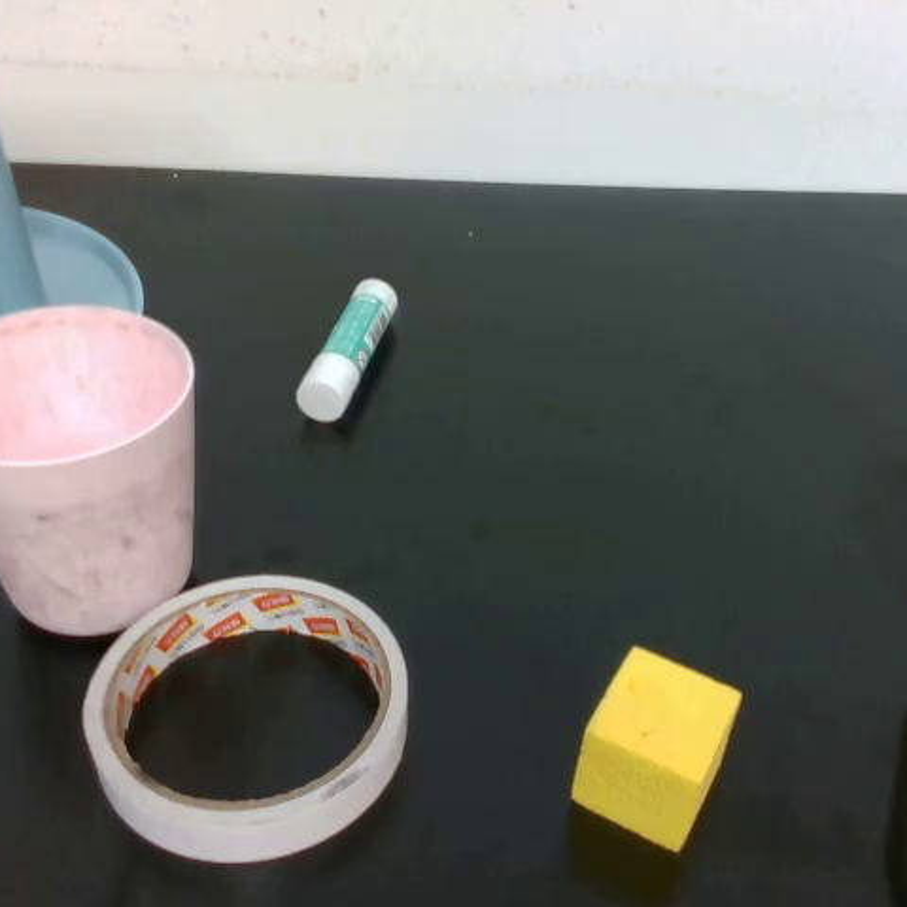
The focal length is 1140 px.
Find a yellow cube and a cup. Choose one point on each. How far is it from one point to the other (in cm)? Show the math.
Yellow cube: at (656, 747), depth ≈ 30.4 cm
Cup: at (67, 463), depth ≈ 31.1 cm
Gap across the image ≈ 17.6 cm
Depth gap = 31.1 − 30.4 = 0.7 cm
Straight-line distance = √(gap across the image² + depth gap²) = √(17.6² + 0.7²) = 17.6 cm
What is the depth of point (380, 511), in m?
0.414
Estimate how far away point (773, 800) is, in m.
0.335
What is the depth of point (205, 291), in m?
0.511
